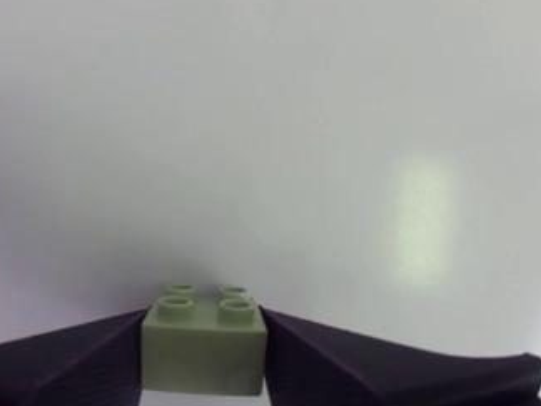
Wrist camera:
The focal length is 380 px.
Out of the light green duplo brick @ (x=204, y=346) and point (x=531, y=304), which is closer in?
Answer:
The light green duplo brick @ (x=204, y=346).
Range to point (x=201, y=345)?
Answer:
11.5 centimetres.
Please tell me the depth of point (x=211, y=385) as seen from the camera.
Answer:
11.7 centimetres.
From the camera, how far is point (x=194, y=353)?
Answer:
11.5 centimetres.
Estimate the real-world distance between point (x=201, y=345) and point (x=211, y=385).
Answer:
1.6 centimetres.
